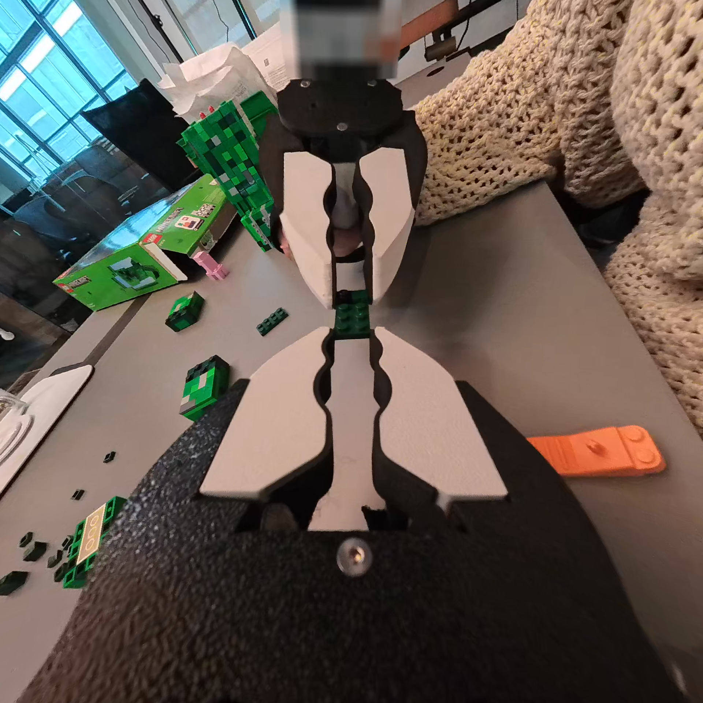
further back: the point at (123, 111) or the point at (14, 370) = the point at (14, 370)
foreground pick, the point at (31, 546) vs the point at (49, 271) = the point at (31, 546)
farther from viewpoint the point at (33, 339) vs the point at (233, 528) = the point at (33, 339)
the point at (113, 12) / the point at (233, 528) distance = 16.4 ft
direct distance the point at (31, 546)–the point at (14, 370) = 13.5 ft
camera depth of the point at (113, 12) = 9.6 ft
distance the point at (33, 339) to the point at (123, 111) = 9.4 ft
